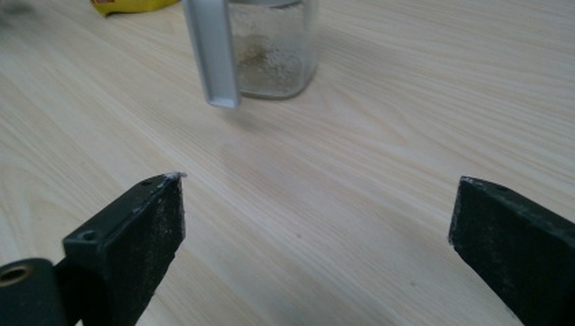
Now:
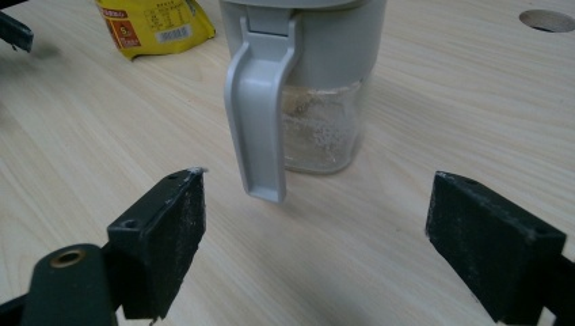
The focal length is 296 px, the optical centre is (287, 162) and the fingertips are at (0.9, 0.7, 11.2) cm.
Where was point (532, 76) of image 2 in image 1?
[465, 28]
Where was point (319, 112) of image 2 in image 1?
[267, 30]
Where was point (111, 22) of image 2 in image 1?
out of view
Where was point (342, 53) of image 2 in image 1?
out of view
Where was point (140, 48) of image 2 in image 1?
[113, 4]
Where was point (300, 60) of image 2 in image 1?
out of view
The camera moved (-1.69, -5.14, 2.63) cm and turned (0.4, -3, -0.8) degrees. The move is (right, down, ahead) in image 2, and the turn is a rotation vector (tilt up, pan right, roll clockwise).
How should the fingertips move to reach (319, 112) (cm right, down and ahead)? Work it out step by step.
Match in image 1: (267, 30)
Lens distortion: small
Without the rotation = (267, 30) rotated by (-0.4, 3, 0.8) degrees = (284, 33)
Disparity in y = 33 - 112 = -79 px
Pixels from centre = 33 - 162 = -129 px
Depth = (focal length * move down - pixels from centre * move ahead) / disparity = (296 * (-5.14) - (-129) * 2.63) / (-79) = (-1521.44 - (-339.27)) / (-79) = -1182.17 / (-79) = 15.0 cm
Right of the camera = (x - centre x) * depth / focal length = (319 - 287) * 15.0 / 296 = 1.6 cm
Down from the camera = (y - centre y) * depth / focal length = (112 - 162) * 15.0 / 296 = -2.5 cm
Offset = (right, down, depth) - fingertips = (1.6, -2.5, 15.0) - (0.9, 0.7, 11.2) = (0.7, -3.2, 3.8) cm
Between the fingers? no
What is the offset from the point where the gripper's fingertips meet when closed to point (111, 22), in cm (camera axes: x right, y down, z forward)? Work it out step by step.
Match in image 1: out of view, so can't triangulate
Estimated depth ≈ 26.1 cm
Right of the camera ≈ -15.6 cm
Down from the camera ≈ -12.5 cm
Offset = (right, down, depth) - fingertips = (-15.6, -12.5, 26.1) - (0.9, 0.7, 11.2) = (-16.5, -13.2, 14.9) cm
Between the fingers? no
